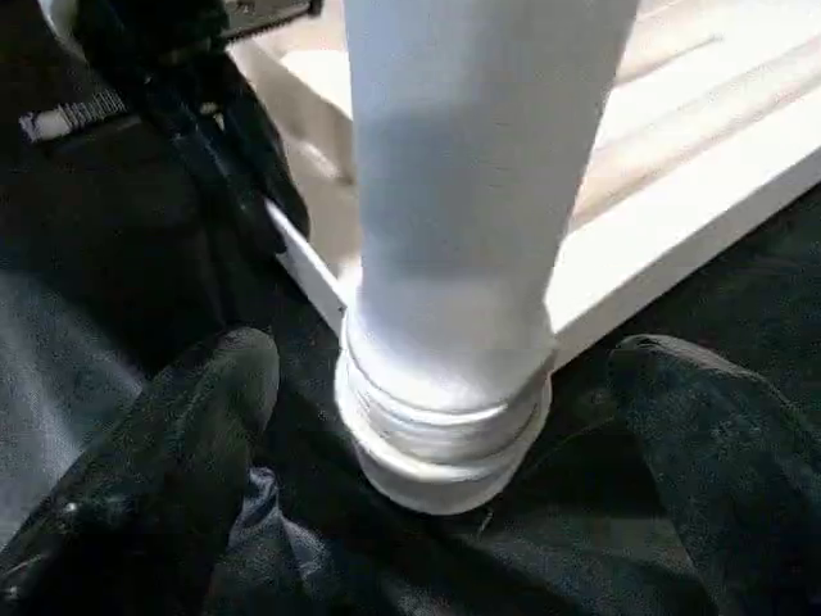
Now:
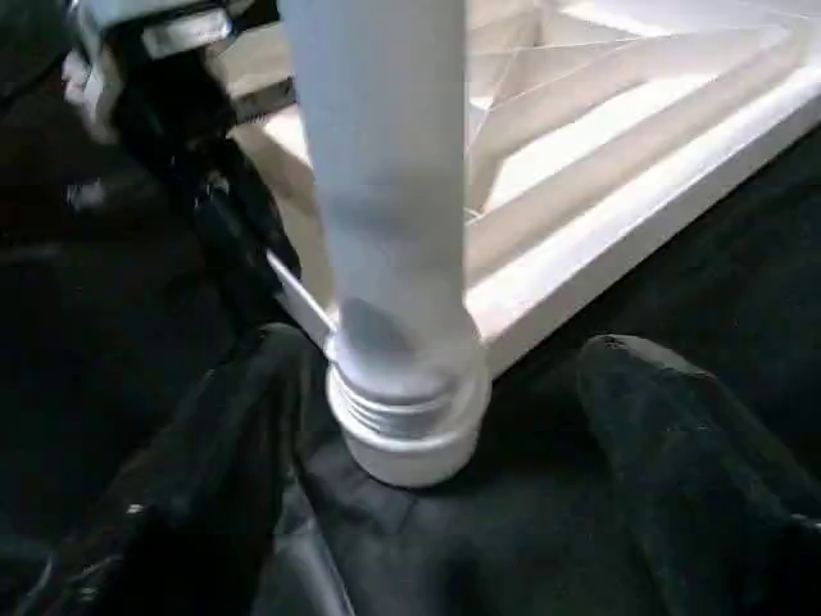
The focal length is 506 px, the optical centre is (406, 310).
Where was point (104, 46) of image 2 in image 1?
out of view
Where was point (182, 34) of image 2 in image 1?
out of view
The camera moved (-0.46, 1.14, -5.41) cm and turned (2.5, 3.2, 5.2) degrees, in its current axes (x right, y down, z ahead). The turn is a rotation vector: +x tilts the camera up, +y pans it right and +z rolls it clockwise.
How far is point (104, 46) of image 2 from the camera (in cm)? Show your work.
Same point in image 1: out of view, so can't triangulate
Estimated depth ≈ 19.2 cm
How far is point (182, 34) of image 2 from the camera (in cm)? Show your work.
Same point in image 1: out of view, so can't triangulate
Estimated depth ≈ 19.5 cm
